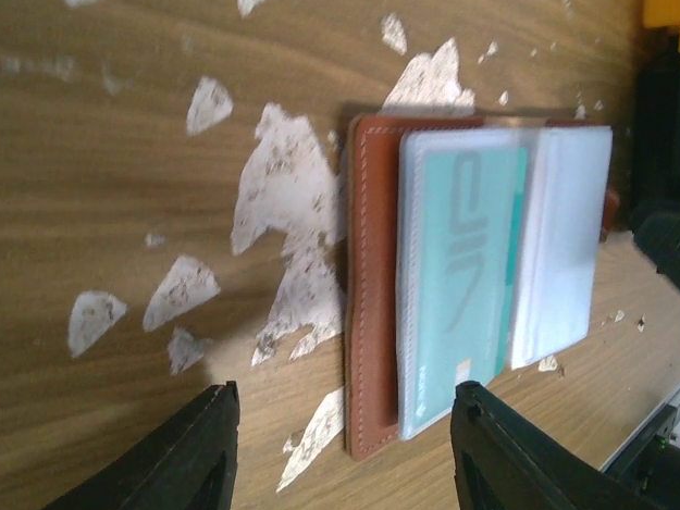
Operator: Give me the depth of pixel (595, 148). In cm, please. Roughly is fine. Just the number.
Robot: 17
Operator: Give me the depth of pixel (395, 224). In cm, please. Roughly is fine. Just the number.
Robot: 12
Operator: Give me the depth of pixel (433, 208). In cm, please. Roughly is fine. Just the number.
Robot: 12
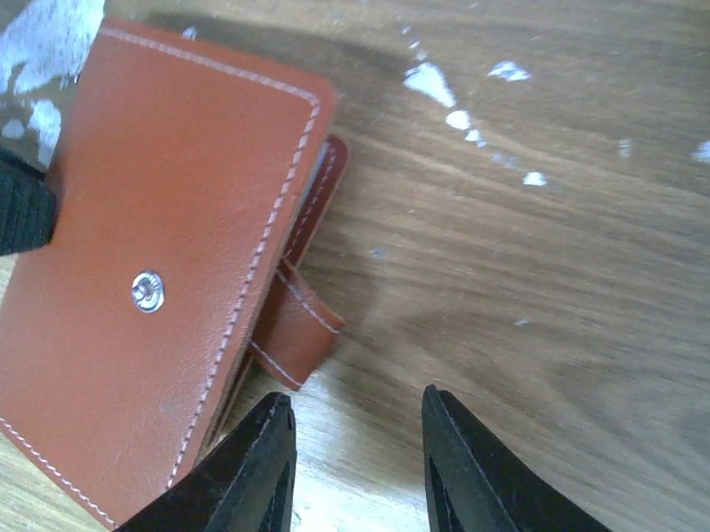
Operator: Give me the depth of pixel (61, 113). In cm, please. Roughly is fine. Just the number.
Robot: 13
Operator: Give me the depth of pixel (504, 490). In cm, please. Roughly is fine. Just the number.
Robot: 6
Operator: Give me the depth of pixel (642, 215). In cm, please. Roughly is fine. Just the number.
Robot: 10
